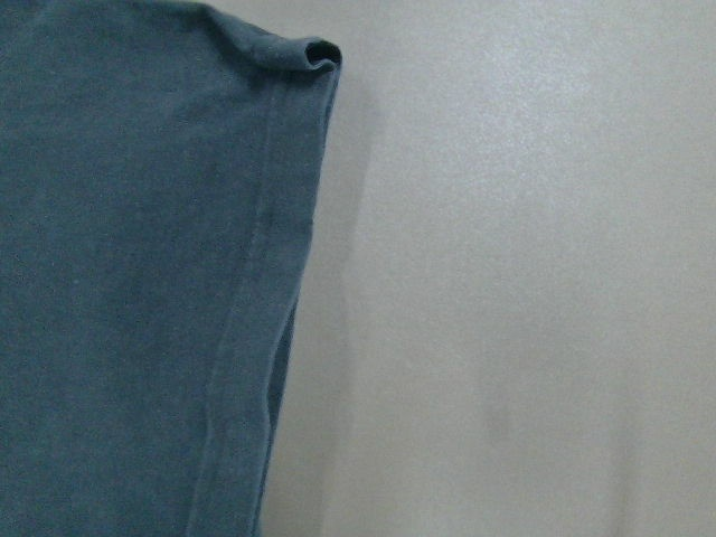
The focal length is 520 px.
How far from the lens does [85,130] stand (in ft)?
0.630

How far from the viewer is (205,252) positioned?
0.189 meters

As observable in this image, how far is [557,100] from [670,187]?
5.5 cm

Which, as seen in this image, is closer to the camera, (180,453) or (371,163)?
(180,453)

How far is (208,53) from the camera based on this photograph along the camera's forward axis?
197 mm

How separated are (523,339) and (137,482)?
0.145 m

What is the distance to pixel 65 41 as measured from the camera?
197mm

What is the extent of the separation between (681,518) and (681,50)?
18.0 cm

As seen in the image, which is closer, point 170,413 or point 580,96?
point 170,413

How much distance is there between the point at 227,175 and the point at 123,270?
0.051 meters

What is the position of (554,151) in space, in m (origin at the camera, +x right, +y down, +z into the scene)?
(0.075, -0.045, 0.200)

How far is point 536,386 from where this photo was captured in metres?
0.191

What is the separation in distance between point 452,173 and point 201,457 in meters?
0.136

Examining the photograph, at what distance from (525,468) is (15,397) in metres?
0.182

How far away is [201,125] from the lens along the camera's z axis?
19.2cm

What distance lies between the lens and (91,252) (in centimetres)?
18.6

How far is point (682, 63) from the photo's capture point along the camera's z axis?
206mm

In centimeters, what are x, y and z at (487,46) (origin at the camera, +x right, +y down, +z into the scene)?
(5.0, -8.7, 20.4)

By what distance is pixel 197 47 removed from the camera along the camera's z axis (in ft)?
0.646

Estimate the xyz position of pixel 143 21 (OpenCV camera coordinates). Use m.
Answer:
(-0.082, -0.094, 0.197)
